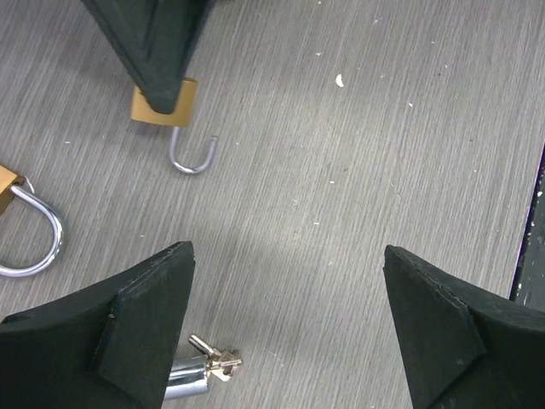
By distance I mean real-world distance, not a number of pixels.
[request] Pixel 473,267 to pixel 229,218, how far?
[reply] 20.1 centimeters
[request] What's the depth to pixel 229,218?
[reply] 27.7 centimeters
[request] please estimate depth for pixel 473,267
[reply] 29.1 centimeters
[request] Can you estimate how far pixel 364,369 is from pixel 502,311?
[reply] 22.6 centimeters
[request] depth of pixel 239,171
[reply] 28.1 centimeters
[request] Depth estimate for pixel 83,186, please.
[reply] 27.0 centimeters
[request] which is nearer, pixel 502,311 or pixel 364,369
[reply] pixel 502,311
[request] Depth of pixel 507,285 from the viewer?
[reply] 29.2 centimeters
